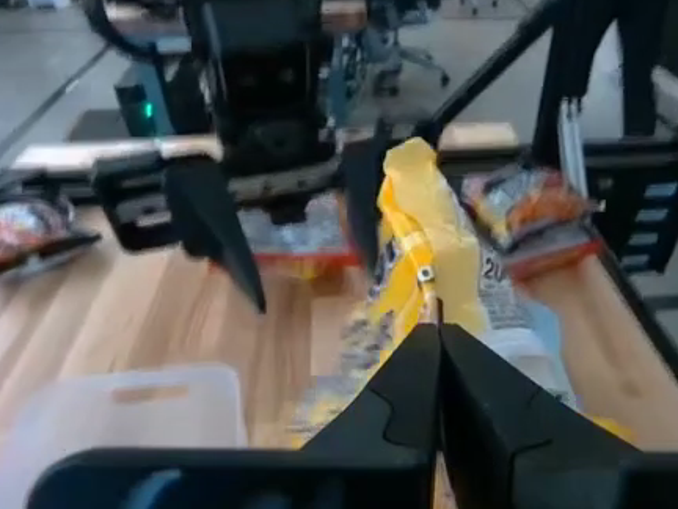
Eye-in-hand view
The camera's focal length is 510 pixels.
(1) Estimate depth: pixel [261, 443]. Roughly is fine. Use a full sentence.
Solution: The z-distance from the camera to pixel [261, 443] is 40 centimeters.
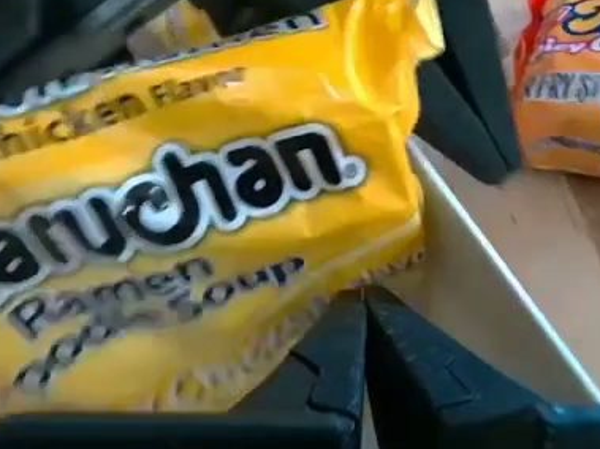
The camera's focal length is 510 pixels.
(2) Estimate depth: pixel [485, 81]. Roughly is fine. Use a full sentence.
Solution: The z-distance from the camera to pixel [485, 81] is 11 centimeters.
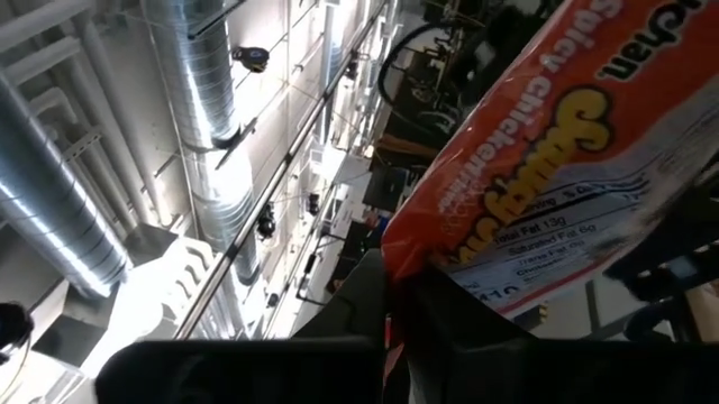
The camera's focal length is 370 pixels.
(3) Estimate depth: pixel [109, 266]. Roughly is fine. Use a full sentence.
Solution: The z-distance from the camera to pixel [109, 266] is 188 centimeters.
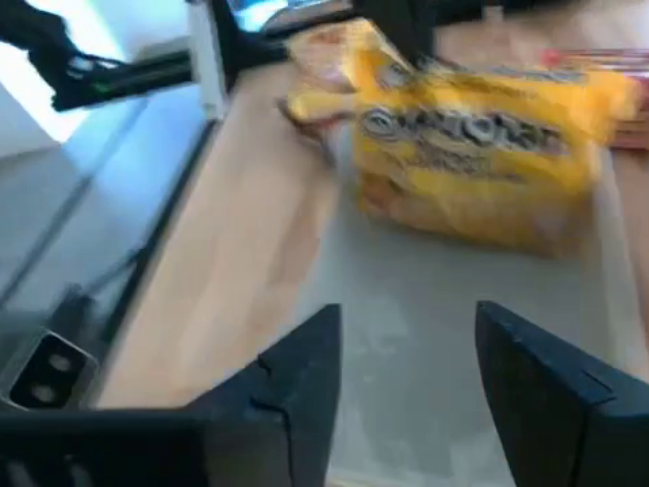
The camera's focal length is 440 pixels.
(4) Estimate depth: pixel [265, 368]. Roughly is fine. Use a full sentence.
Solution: The z-distance from the camera to pixel [265, 368] is 7 centimeters.
